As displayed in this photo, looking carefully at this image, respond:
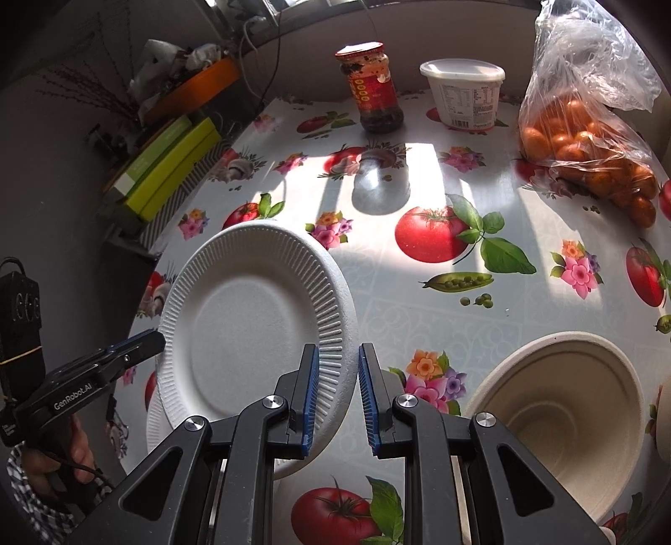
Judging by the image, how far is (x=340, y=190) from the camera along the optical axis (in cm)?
28.5

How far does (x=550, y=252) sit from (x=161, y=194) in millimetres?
625

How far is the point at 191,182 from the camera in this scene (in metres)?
0.477

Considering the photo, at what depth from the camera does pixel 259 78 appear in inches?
18.78

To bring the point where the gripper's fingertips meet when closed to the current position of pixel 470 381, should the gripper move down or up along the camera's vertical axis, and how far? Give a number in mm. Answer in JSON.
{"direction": "down", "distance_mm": 29}

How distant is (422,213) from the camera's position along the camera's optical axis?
22.9 centimetres

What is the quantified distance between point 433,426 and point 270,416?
4.9cm

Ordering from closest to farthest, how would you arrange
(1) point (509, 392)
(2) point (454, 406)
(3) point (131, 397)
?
(1) point (509, 392) < (2) point (454, 406) < (3) point (131, 397)

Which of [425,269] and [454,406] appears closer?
[454,406]

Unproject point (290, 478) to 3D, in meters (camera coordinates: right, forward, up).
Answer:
(-0.033, 0.152, -0.147)

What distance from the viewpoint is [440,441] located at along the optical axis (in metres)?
0.057

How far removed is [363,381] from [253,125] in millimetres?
510

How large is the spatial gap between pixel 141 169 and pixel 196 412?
0.520 metres

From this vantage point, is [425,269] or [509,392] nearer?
[509,392]

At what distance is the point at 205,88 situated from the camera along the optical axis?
0.407 meters

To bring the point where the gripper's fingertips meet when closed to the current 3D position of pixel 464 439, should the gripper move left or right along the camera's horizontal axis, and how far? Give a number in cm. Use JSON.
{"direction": "right", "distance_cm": 3.8}

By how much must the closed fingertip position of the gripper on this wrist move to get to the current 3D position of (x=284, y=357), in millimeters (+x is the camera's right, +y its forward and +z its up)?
(-30, 14, -6)

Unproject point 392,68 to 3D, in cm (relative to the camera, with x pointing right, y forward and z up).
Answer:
(11.7, 37.7, 44.1)

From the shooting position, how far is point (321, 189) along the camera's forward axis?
0.298m

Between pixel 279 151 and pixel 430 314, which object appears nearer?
pixel 430 314

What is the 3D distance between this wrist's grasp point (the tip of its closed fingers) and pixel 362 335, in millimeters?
66

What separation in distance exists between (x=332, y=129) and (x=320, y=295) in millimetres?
364

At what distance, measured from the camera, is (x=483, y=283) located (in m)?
0.176

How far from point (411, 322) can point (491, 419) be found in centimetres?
12.3

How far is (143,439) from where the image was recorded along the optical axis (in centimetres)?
21.2

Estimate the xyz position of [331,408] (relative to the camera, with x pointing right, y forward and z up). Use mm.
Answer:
(-2, 110, -58)

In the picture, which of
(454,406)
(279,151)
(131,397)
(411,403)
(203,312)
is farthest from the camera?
(279,151)
